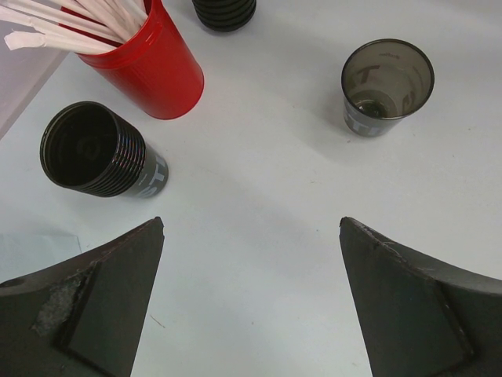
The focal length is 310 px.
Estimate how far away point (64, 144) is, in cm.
32.4
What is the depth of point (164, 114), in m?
0.425
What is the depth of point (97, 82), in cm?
47.4
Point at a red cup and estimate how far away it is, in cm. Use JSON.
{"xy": [154, 68], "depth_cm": 33.6}
